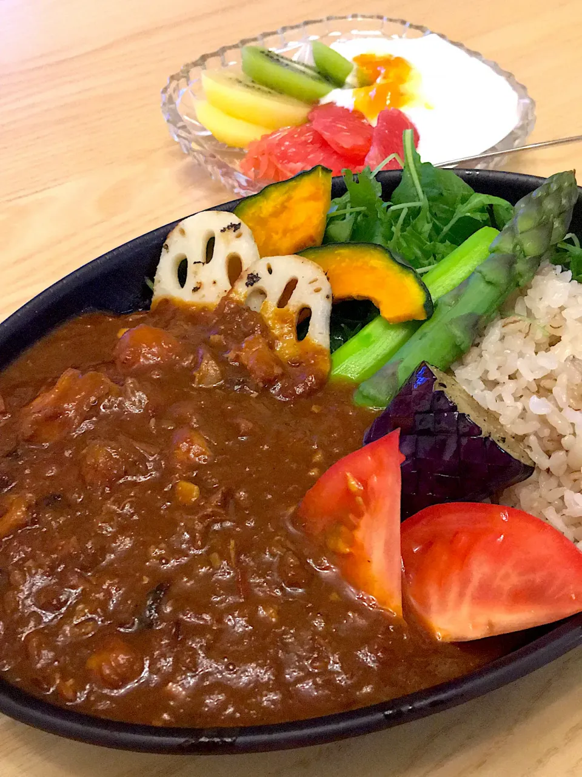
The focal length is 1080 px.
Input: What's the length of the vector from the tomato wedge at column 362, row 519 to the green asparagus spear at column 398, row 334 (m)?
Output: 0.09
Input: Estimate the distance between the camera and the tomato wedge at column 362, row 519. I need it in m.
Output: 0.31
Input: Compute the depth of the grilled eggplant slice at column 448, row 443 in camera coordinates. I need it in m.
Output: 0.33
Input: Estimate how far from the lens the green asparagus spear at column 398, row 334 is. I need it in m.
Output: 0.39
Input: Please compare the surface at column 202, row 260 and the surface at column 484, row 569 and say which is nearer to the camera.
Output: surface at column 484, row 569
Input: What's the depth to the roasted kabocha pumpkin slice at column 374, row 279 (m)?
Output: 0.39
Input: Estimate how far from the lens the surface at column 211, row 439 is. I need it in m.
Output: 0.35
